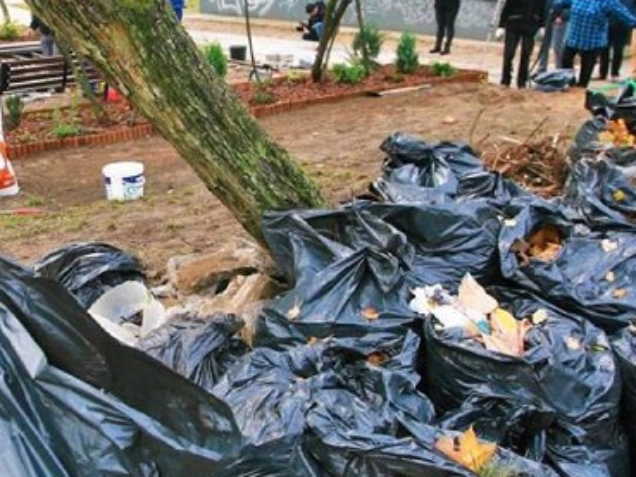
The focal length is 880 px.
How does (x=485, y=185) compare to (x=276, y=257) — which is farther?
(x=485, y=185)

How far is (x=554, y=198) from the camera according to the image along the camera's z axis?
14.2ft

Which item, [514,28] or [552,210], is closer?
[552,210]

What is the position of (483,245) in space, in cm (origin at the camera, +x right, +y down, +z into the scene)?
(58, 3, 332)

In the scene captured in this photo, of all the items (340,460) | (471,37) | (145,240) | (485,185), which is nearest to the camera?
(340,460)

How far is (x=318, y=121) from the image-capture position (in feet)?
29.3

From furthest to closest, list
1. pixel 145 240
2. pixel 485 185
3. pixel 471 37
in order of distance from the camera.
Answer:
pixel 471 37 > pixel 145 240 > pixel 485 185

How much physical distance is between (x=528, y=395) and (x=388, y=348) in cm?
42

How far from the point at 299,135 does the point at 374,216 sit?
5116mm

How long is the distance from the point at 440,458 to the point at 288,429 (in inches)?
20.7

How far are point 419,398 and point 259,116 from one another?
22.0 feet

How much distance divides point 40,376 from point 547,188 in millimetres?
3612

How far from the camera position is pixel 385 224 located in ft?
10.6

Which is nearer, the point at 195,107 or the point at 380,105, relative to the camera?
the point at 195,107

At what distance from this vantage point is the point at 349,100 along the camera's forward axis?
32.4 feet

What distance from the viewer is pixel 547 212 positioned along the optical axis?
3.62 m

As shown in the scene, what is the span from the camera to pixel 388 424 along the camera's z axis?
2.22 metres

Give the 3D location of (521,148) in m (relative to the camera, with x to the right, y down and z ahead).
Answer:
(1.12, -0.51, 5.27)

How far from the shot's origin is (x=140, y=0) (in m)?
3.02

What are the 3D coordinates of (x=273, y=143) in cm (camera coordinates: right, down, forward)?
(-18, -38, 352)

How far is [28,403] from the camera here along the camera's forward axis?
5.80ft

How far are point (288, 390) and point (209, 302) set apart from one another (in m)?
1.14

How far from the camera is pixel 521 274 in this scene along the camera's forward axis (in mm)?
3282
